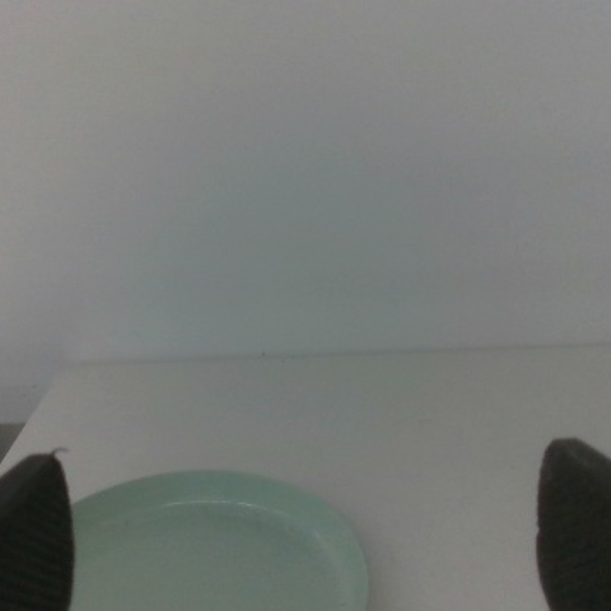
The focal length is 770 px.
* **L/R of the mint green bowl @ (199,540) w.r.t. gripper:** left
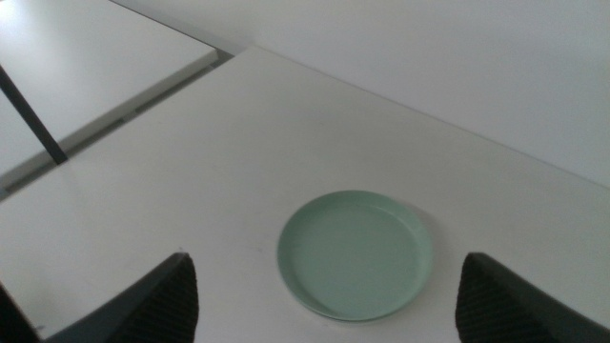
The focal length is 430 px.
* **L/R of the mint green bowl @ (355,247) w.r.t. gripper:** right
